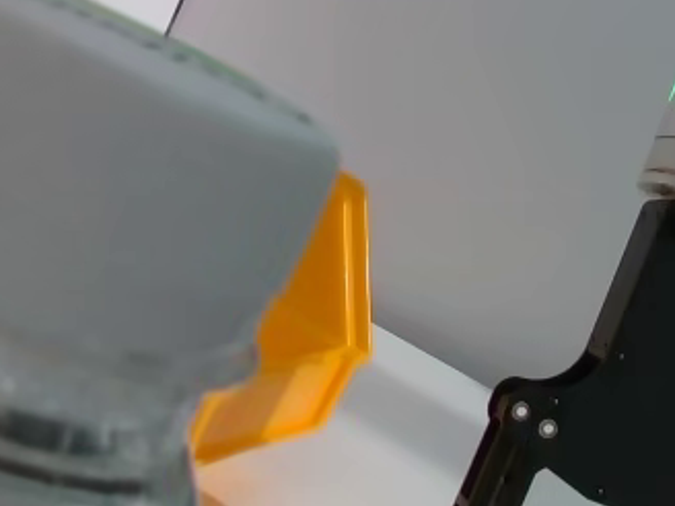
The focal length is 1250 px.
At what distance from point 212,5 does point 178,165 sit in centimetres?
80.5

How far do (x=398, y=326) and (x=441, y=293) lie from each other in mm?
38

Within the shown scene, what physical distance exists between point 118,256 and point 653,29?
2.477 feet

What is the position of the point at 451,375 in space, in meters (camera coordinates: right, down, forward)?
(0.071, 0.076, 0.773)

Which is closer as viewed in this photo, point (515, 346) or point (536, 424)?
point (536, 424)

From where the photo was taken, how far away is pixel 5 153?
79mm

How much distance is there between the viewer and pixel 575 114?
809 mm

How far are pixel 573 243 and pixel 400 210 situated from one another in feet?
0.389

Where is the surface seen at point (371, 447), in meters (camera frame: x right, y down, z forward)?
(0.016, 0.092, 0.591)

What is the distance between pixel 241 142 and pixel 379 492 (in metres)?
0.474

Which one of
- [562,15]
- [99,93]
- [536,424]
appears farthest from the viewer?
[562,15]

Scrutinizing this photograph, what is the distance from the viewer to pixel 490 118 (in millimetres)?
824

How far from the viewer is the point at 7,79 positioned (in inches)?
3.07

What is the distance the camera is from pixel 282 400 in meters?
0.447

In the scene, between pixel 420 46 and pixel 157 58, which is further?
pixel 420 46

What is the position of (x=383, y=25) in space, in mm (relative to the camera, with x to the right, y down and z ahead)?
(31, -151, 836)

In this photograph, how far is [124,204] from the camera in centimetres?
8.0

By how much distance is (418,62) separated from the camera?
83.2cm

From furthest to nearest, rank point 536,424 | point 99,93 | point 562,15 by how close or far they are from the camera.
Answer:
point 562,15 > point 536,424 > point 99,93

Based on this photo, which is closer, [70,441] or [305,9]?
[70,441]

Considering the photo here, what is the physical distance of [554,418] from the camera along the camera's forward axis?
1.143ft

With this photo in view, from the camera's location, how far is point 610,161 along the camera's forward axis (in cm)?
80.7

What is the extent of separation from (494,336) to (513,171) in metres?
0.112
